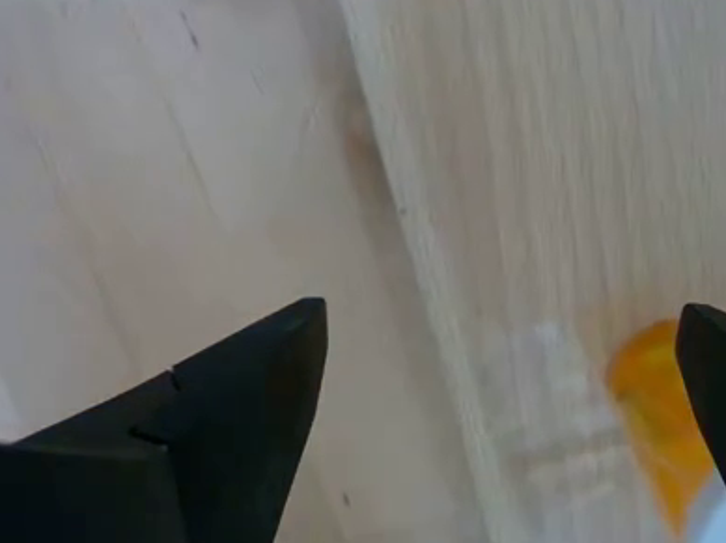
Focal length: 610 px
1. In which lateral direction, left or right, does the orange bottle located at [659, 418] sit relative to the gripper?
right
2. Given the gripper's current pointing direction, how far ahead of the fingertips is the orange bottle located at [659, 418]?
4.0 cm
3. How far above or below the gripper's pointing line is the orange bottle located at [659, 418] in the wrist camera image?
down 5.0 cm
